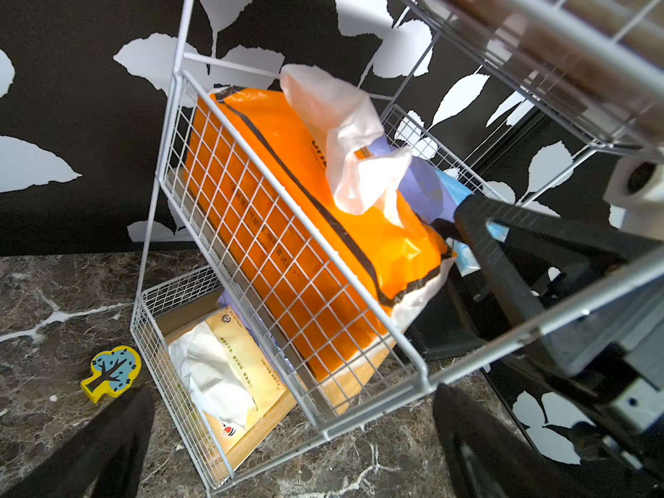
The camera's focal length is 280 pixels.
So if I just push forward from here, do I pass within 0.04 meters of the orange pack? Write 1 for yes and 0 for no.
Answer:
1
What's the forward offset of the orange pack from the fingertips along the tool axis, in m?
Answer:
0.065 meters
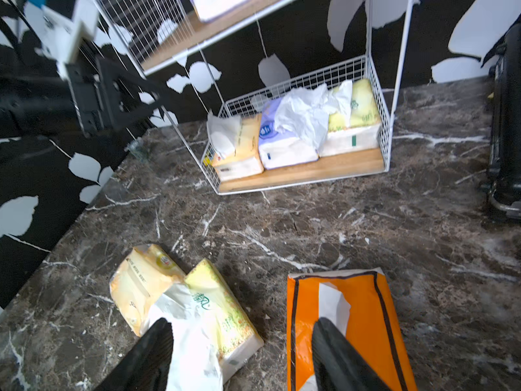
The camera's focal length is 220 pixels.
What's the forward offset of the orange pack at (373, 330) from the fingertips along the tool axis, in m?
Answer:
0.053 meters
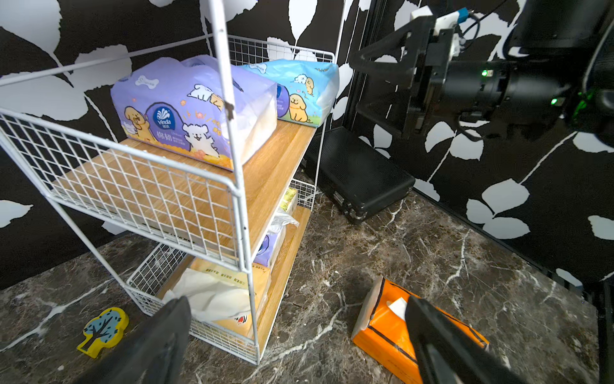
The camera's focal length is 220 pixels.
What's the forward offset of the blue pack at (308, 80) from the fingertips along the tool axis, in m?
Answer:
0.242 meters
